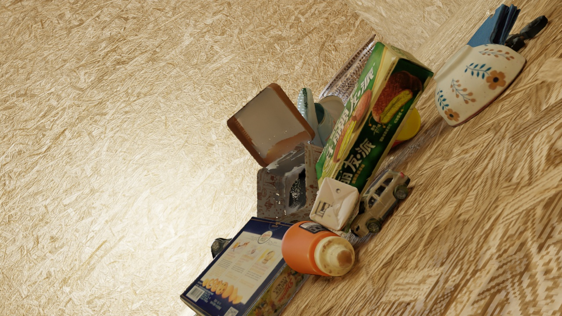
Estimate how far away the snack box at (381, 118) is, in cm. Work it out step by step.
Endpoints: (407, 51), (341, 182)
Physical span ≈ 22.5 cm
Apparent span = sqrt((407 - 341)^2 + (182 - 51)^2) = 147 px
Focal length ≈ 400 px
Depth = focal length * physical span / apparent span = 400 * 22.5 / 147 = 61.2 cm
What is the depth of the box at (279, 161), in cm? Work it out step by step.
Endpoints: (264, 88), (307, 220)
Physical span ≈ 27.1 cm
Apparent span = sqrt((307 - 264)^2 + (220 - 88)^2) = 139 px
Depth = focal length * physical span / apparent span = 400 * 27.1 / 139 = 78.0 cm
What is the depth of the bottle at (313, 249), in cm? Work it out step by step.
Endpoints: (281, 251), (354, 251)
Physical span ≈ 8.5 cm
Apparent span = 354 - 281 = 73 px
Depth = focal length * physical span / apparent span = 400 * 8.5 / 73 = 46.6 cm
